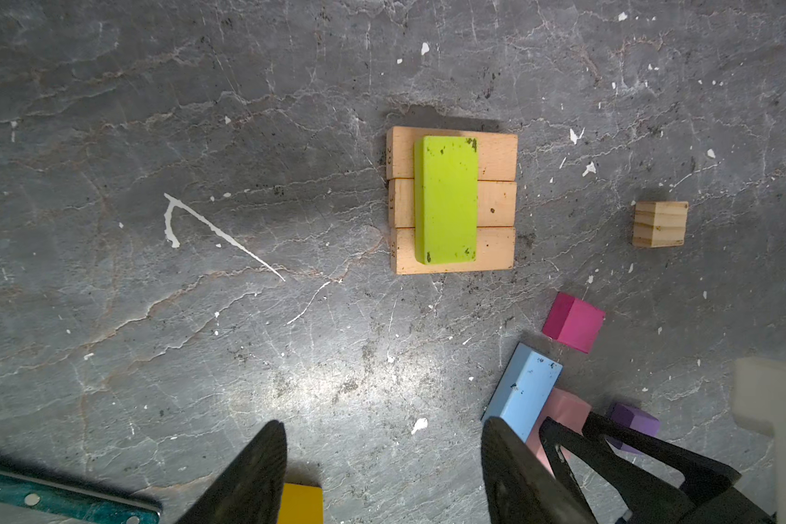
With depth held fixed, what translation aligns the gripper with the lime bar at pixel <446, 157>?
[A] 3.3 centimeters left, then 6.2 centimeters up
[B] 3.3 centimeters left, then 6.2 centimeters down
[C] 3.3 centimeters right, then 6.2 centimeters up
[D] 3.3 centimeters right, then 6.2 centimeters down
=> [C]
Estimate the straight-line distance from the gripper tips to the tan cube at pixel <658, 226>.
[A] 11.3 centimeters
[B] 23.7 centimeters
=> [B]
Looking down the gripper's axis, how far ahead of the tips is the lime bar at pixel <446, 157>?
[A] 37.7 centimeters
[B] 10.1 centimeters
[C] 15.6 centimeters
[D] 24.2 centimeters
=> [B]
